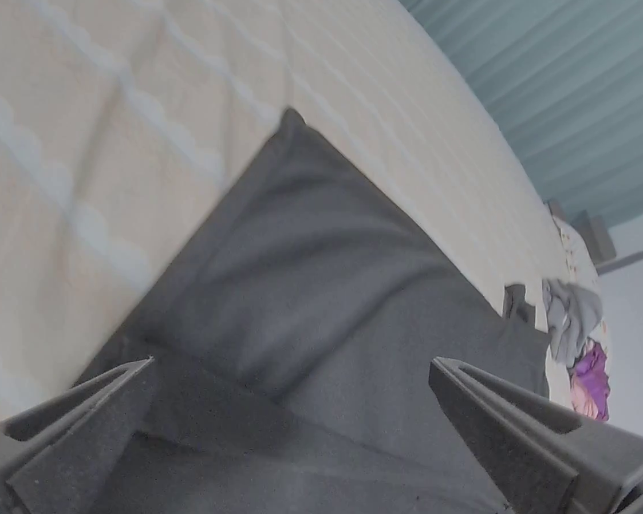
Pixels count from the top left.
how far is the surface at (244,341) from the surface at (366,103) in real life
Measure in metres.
0.305 m

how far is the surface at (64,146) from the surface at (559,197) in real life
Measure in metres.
2.103 m

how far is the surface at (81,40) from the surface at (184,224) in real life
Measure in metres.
0.148 m

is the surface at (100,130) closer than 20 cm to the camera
yep

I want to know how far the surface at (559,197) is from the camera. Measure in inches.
58.9 in

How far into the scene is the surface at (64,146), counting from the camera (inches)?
4.4 in

